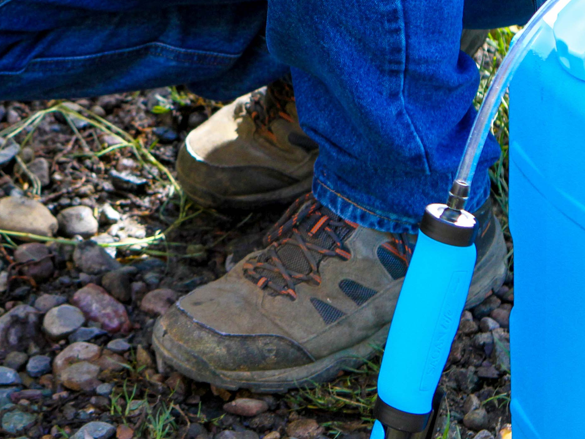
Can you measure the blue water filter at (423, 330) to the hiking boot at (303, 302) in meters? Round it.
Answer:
0.4 m
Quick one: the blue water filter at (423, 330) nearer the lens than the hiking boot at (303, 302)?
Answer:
Yes
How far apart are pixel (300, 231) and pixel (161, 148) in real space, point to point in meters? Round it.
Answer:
0.4 m
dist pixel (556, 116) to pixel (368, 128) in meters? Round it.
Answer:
0.3 m
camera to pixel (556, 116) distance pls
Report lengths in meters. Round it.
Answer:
1.2 m
